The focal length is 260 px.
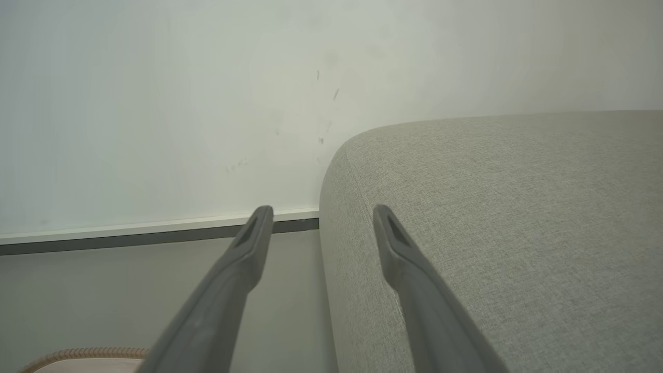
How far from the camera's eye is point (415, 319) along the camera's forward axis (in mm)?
68

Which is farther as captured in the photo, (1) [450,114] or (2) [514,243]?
(1) [450,114]

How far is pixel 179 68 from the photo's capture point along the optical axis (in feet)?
1.391

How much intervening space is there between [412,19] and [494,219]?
1.308 feet

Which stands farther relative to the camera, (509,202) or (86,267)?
(86,267)

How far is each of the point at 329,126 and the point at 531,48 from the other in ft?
1.358

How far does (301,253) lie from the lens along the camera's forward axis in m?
0.615

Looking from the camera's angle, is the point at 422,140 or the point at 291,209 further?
the point at 291,209

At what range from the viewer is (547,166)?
233 mm

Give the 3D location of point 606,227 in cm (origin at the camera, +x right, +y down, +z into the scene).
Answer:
(19.5, 1.6, 16.8)

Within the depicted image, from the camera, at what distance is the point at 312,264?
1.929 feet

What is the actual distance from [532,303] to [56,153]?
77.8cm

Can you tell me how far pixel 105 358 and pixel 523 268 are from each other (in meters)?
0.461

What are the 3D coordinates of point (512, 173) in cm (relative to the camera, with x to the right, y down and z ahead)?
(16.7, -3.0, 22.9)

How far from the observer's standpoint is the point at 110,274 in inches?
22.26

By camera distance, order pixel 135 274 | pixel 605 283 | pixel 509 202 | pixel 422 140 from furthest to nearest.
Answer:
pixel 135 274, pixel 422 140, pixel 509 202, pixel 605 283

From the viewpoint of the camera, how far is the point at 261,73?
1.453ft

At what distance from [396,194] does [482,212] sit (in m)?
0.074

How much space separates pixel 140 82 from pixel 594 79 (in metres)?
0.903

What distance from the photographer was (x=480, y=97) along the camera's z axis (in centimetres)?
50.5

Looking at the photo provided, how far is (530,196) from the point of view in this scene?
0.203 metres

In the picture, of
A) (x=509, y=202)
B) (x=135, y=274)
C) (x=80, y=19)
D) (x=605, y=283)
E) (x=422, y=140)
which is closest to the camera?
(x=605, y=283)

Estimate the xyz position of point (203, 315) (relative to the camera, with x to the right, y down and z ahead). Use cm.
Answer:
(-3.2, 2.7, 6.2)
